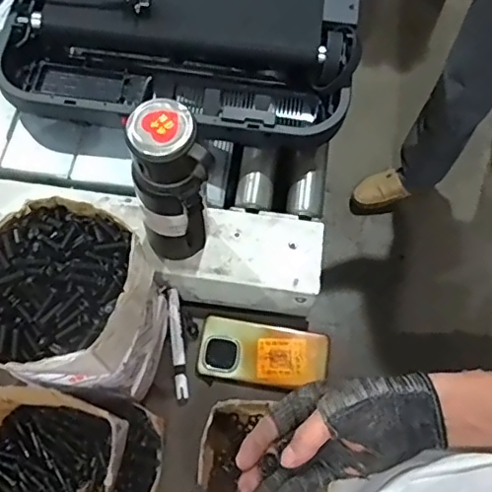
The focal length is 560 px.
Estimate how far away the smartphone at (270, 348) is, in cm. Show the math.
Edge pixels: (199, 344), (326, 366)
Actual size across the line of sight ~ 16.6 cm
Size in pixels = sqrt((326 - 199)**2 + (366 - 344)**2) = 129 px
Depth = focal length * actual size / size in pixels = 560 * 16.6 / 129 = 72.1 cm
